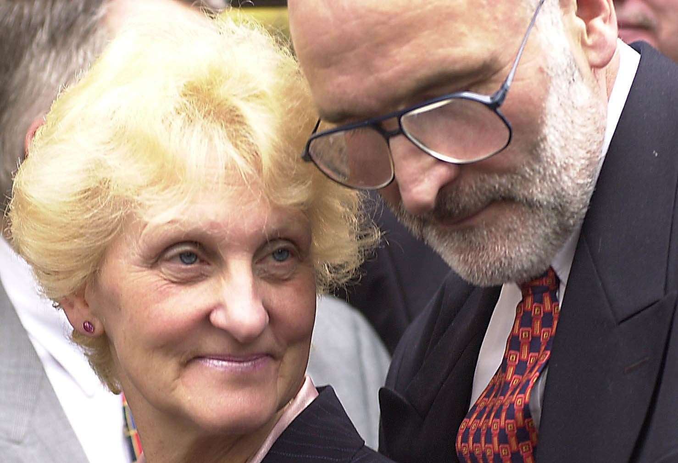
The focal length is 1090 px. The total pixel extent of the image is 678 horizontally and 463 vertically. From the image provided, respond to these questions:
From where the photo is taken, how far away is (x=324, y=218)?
2.28 meters

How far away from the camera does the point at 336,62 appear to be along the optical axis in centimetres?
205

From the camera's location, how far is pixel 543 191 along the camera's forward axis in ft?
6.67

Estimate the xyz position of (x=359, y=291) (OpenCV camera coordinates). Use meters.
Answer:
(0.07, 0.20, 3.64)

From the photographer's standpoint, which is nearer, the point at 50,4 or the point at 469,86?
the point at 469,86

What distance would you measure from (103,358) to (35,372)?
494 mm

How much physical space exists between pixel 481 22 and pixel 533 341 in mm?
666

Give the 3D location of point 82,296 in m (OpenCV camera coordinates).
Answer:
(-0.54, 0.14, 2.29)

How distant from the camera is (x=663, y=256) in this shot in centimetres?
197

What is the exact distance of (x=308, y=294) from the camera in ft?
7.20

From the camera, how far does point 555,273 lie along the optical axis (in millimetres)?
2201

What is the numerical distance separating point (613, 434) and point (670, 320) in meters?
0.22

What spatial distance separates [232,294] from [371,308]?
5.32ft

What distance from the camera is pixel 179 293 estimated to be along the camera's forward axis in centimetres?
208

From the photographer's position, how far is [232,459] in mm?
2215

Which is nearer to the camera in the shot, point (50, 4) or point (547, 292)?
point (547, 292)

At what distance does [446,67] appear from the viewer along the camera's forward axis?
1.94 metres

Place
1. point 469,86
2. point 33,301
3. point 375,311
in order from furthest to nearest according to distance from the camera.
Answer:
point 375,311 > point 33,301 > point 469,86

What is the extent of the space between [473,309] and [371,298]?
1.10 metres

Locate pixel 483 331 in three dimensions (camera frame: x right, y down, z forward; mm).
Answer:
(331, 228, 2484)

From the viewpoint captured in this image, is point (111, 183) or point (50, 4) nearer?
point (111, 183)

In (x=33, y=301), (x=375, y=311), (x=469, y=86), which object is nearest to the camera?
(x=469, y=86)

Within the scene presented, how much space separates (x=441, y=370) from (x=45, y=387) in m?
1.03
